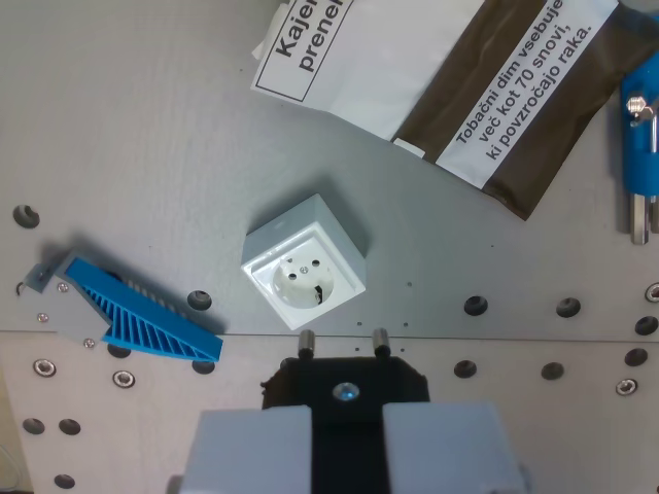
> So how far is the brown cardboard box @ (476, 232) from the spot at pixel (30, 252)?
This photo doesn't show any brown cardboard box.
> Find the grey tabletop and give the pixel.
(154, 134)
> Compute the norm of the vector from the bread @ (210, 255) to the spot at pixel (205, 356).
No bread in view, so I can't say.
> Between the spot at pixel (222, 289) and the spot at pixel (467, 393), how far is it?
21.6 centimeters
